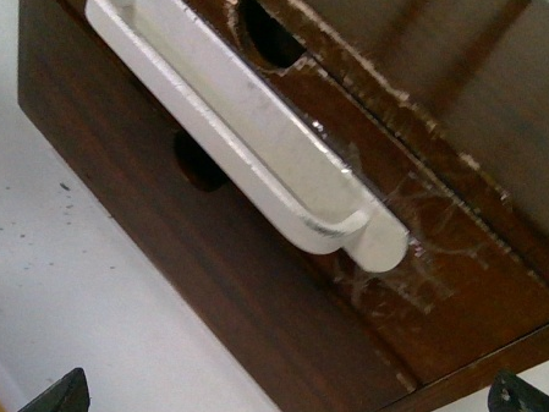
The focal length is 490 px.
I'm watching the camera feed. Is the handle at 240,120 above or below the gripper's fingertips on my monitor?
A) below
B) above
B
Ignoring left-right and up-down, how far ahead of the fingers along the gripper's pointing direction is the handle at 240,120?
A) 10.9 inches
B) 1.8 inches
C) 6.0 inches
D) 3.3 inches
C
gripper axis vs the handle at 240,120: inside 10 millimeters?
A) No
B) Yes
A
